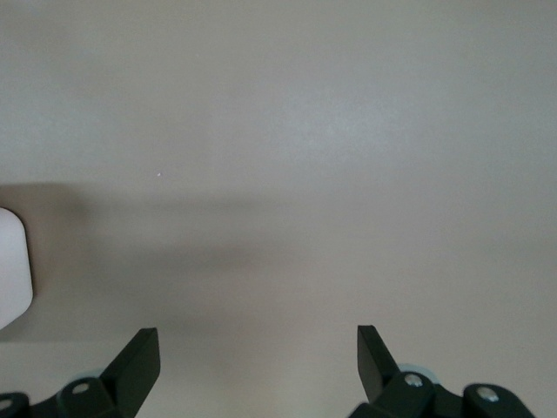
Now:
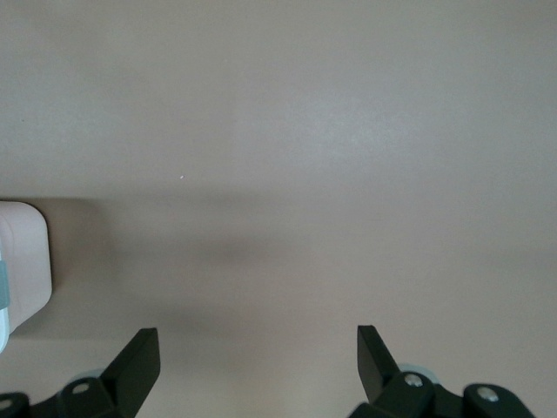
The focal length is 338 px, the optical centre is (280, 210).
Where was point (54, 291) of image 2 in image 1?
[35, 295]
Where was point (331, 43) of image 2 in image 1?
[303, 34]
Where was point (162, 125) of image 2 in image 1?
[137, 123]
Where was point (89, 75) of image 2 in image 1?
[60, 74]
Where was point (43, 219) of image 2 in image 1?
[20, 223]
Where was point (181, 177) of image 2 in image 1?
[159, 174]
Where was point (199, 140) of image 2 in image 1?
[175, 137]
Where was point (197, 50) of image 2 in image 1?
[168, 45]
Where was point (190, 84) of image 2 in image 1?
[163, 80]
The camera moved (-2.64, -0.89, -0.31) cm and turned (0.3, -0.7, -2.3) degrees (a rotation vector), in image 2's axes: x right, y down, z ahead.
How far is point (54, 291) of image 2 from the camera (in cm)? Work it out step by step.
Same point in image 1: (35, 295)
Lens distortion: small
With the camera's turn undone = (35, 295) rotated by (-0.3, 0.7, 2.3) degrees = (38, 286)
Disparity in x = 38 - 54 = -16 px
Pixels from centre = 38 - 280 = -242 px
Depth = (focal length * move right - pixels from centre * move ahead) / disparity = (338 * (-2.64) - (-242) * (-0.31)) / (-16) = (-892.32 - 75.02) / (-16) = -967.34 / (-16) = 60.5 cm
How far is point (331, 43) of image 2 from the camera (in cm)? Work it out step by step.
Same point in image 1: (303, 34)
Lens distortion: small
With the camera's turn undone = (303, 34) rotated by (-0.3, 0.7, 2.3) degrees = (314, 37)
Disparity in x = 314 - 331 = -17 px
Pixels from centre = 314 - 280 = 34 px
Depth = (focal length * move right - pixels from centre * move ahead) / disparity = (338 * (-2.64) - 34 * (-0.31)) / (-17) = (-892.32 - (-10.54)) / (-17) = -881.78 / (-17) = 51.9 cm
